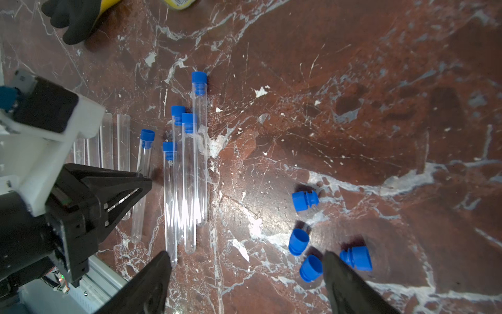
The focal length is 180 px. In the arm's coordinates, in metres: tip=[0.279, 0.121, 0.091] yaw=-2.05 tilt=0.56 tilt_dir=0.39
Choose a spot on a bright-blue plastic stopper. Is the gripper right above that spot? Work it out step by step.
Bright-blue plastic stopper: at (304, 198)
Going straight down, the gripper lands at: (283, 204)
Error right in the image ~ 0.020 m
Error up in the image ~ 0.011 m
Image right, in the arm's axes = (cos(yaw), sin(yaw)) = (cos(-2.05), sin(-2.05)) = (-0.461, -0.887)
Image up, in the arm's axes = (-sin(yaw), cos(yaw)) = (0.887, -0.461)
Move = error right * image right + error up * image up = 0.020 * (-0.461, -0.887) + 0.011 * (0.887, -0.461) = (0.001, -0.023) m
Goal = tip + move = (0.279, 0.121) + (0.001, -0.023) = (0.280, 0.098) m
Length of the move = sqrt(0.001**2 + (-0.023)**2) = 0.023 m
Lined up (within 0.02 m)? 0.023 >= 0.02, so no
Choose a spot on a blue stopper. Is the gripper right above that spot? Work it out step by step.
Blue stopper: at (311, 269)
Going straight down, the gripper lands at: (283, 204)
Error right in the image ~ 0.028 m
Error up in the image ~ -0.046 m
Image right, in the arm's axes = (cos(yaw), sin(yaw)) = (cos(-2.05), sin(-2.05)) = (-0.461, -0.887)
Image up, in the arm's axes = (-sin(yaw), cos(yaw)) = (0.887, -0.461)
Move = error right * image right + error up * image up = 0.028 * (-0.461, -0.887) + (-0.046) * (0.887, -0.461) = (-0.054, -0.004) m
Goal = tip + move = (0.279, 0.121) + (-0.054, -0.004) = (0.225, 0.117) m
Length of the move = sqrt((-0.054)**2 + (-0.004)**2) = 0.054 m
Lined up (within 0.02 m)? 0.054 >= 0.02, so no
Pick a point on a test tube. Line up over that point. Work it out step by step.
Test tube: at (168, 146)
Going straight down, the gripper lands at: (283, 204)
Error right in the image ~ -0.136 m
Error up in the image ~ 0.049 m
Image right, in the arm's axes = (cos(yaw), sin(yaw)) = (cos(-2.05), sin(-2.05)) = (-0.461, -0.887)
Image up, in the arm's axes = (-sin(yaw), cos(yaw)) = (0.887, -0.461)
Move = error right * image right + error up * image up = -0.136 * (-0.461, -0.887) + 0.049 * (0.887, -0.461) = (0.106, 0.098) m
Goal = tip + move = (0.279, 0.121) + (0.106, 0.098) = (0.385, 0.219) m
Length of the move = sqrt(0.106**2 + 0.098**2) = 0.144 m
Lined up to begin with (within 0.02 m)? 0.144 >= 0.02, so no
